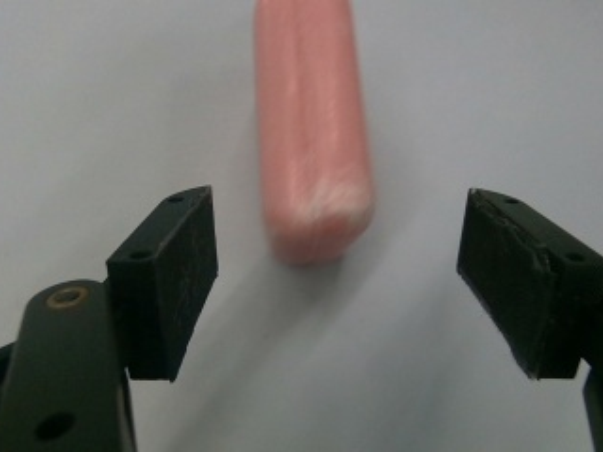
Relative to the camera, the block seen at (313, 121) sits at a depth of eleven centimetres.
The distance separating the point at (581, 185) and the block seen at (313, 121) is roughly thirteen centimetres.
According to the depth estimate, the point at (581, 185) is seventeen centimetres from the camera.
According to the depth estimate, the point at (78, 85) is sixteen centimetres from the camera.
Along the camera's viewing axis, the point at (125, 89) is seventeen centimetres out.
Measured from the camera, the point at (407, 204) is sixteen centimetres away.
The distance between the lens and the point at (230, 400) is fourteen centimetres.
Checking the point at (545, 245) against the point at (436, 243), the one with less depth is the point at (545, 245).
